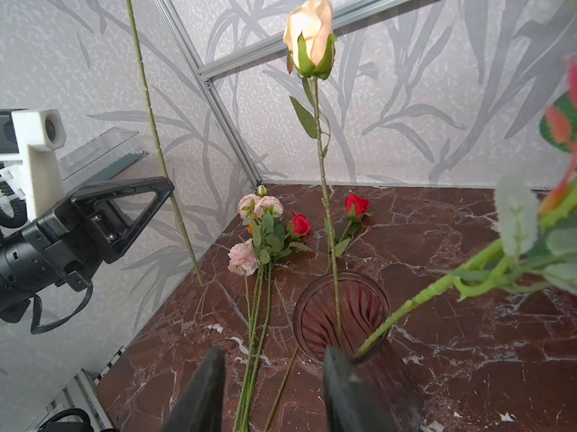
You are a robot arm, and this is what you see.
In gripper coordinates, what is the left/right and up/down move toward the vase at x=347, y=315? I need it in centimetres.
Right 9.0 centimeters, down 16.2 centimeters.
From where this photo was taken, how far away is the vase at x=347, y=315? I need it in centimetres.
Around 31.4 centimeters.
